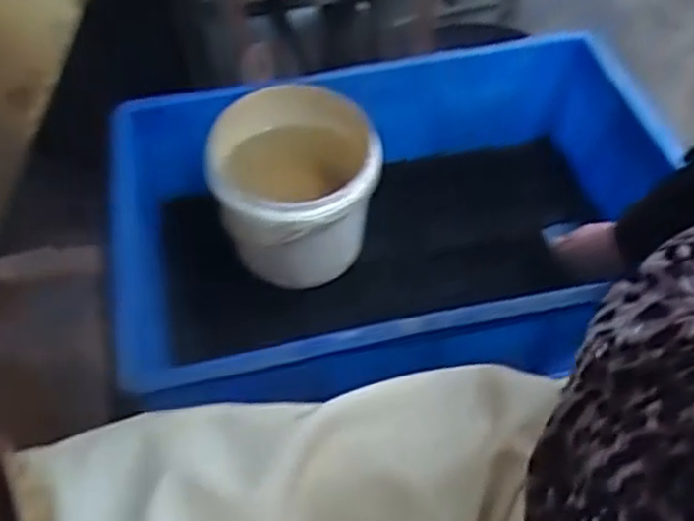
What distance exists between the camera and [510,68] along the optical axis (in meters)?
0.839

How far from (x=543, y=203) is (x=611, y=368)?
0.657m

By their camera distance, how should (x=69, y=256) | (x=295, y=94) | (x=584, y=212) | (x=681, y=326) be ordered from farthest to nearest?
(x=69, y=256)
(x=584, y=212)
(x=295, y=94)
(x=681, y=326)

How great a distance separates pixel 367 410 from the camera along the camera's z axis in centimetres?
45.7

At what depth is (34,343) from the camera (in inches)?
57.59

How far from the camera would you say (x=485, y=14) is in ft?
7.007

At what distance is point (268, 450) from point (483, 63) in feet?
1.809

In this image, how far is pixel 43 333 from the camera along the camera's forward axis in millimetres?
1462

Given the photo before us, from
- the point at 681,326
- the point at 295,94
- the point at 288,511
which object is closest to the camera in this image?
the point at 681,326

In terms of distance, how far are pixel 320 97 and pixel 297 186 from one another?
0.139m

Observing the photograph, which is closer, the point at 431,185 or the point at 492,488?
the point at 492,488

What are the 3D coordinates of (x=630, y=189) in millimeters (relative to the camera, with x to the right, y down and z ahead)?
(315, -79, 849)

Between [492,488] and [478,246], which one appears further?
[478,246]

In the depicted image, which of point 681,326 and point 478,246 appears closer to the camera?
point 681,326

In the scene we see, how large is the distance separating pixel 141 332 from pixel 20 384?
2.836 ft

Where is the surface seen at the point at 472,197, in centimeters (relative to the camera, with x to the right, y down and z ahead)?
(14.6, -7.4, 88.1)

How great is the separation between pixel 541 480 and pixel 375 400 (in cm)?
20.0

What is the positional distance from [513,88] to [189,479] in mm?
617

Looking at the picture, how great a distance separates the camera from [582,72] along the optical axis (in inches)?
34.23

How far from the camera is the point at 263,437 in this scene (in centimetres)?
42.4

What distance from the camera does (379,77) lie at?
78.7 cm

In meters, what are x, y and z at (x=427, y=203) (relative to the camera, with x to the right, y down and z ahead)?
(0.093, -0.066, 0.872)

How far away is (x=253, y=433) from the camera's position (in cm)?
42.6
